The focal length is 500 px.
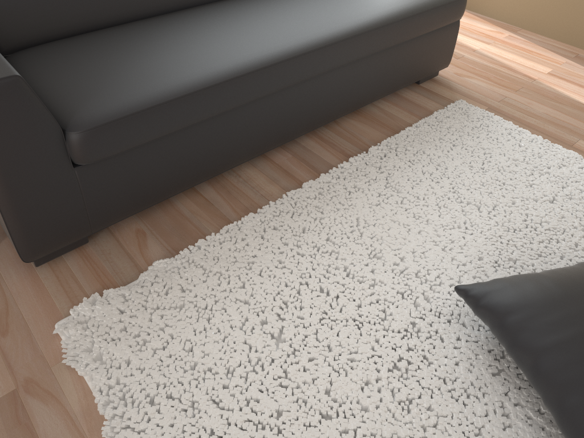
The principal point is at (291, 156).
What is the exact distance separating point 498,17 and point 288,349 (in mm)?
2918

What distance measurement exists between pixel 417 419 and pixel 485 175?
106cm

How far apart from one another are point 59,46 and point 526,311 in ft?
5.50

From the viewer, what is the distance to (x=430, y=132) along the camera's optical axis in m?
2.22

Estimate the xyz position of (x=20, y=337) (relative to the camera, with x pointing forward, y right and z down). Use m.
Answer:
(1.37, -0.74, 0.50)

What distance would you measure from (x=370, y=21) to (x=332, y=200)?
2.55 ft

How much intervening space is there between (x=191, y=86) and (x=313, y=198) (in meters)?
0.60

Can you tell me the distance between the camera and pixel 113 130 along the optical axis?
4.74ft

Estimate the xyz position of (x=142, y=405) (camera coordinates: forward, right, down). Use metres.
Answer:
(1.20, -0.36, 0.60)

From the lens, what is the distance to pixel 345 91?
7.09ft

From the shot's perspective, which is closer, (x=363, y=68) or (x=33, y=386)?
(x=33, y=386)

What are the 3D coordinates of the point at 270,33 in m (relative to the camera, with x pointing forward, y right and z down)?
(1.92, -0.08, -0.47)

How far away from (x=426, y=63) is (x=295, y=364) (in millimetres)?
1703

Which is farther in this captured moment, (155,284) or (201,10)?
(201,10)

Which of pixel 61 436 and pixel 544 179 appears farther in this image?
pixel 544 179

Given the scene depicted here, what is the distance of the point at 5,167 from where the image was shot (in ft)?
4.29

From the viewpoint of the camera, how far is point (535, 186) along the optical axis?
76.1 inches

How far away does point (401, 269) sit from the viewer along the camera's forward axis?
1582mm

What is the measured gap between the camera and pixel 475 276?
5.17 ft

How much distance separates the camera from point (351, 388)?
126cm

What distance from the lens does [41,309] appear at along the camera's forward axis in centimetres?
145

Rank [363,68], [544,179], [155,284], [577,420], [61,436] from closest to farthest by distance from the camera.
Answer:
[577,420], [61,436], [155,284], [544,179], [363,68]

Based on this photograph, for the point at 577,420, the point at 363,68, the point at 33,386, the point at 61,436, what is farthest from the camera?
the point at 363,68
